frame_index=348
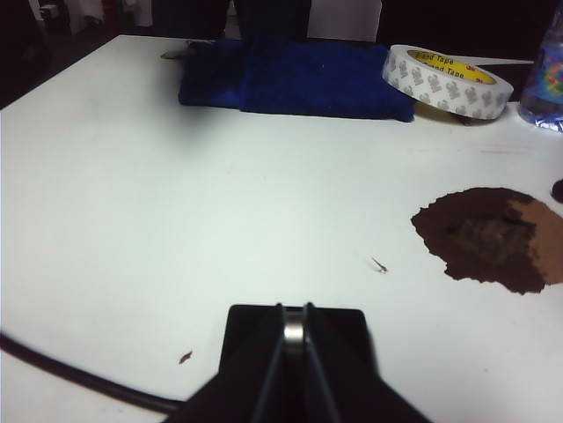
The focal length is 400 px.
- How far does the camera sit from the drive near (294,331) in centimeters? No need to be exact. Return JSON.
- {"answer_cm": 9}
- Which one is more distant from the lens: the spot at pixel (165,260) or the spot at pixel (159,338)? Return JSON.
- {"answer": "spot at pixel (165,260)"}
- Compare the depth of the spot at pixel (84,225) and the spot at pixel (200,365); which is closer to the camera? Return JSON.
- {"answer": "spot at pixel (200,365)"}
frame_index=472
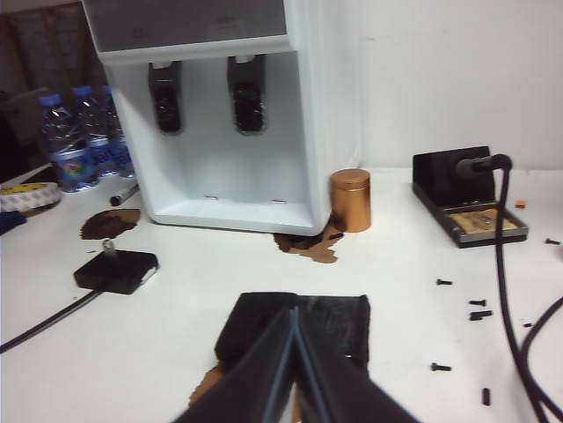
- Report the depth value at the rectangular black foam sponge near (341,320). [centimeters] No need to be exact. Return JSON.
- {"answer_cm": 29}
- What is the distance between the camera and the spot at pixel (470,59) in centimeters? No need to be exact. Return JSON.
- {"answer_cm": 58}
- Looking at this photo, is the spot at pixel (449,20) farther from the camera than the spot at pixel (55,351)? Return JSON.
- {"answer": true}
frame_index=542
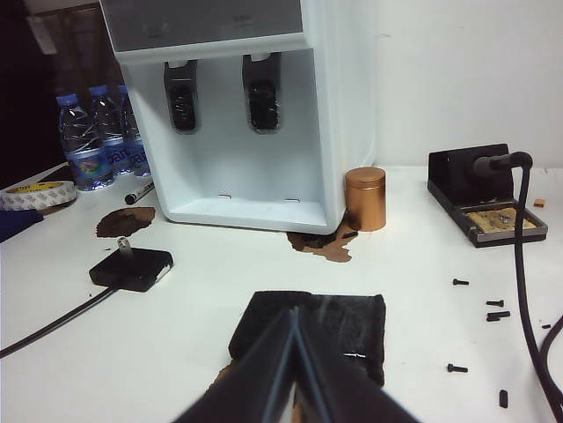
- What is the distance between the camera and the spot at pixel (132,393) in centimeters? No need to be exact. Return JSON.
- {"answer_cm": 30}
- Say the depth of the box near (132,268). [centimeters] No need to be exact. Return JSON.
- {"answer_cm": 42}
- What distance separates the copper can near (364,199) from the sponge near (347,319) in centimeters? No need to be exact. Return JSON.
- {"answer_cm": 20}
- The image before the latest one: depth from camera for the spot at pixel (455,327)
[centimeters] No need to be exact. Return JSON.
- {"answer_cm": 33}
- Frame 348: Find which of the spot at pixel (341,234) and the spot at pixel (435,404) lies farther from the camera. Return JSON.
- {"answer": "spot at pixel (341,234)"}
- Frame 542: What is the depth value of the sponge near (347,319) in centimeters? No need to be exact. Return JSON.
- {"answer_cm": 29}
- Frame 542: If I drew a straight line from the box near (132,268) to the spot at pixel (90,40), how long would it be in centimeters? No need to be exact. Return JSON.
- {"answer_cm": 170}
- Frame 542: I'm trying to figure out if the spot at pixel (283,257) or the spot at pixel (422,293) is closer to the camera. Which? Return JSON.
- {"answer": "spot at pixel (422,293)"}
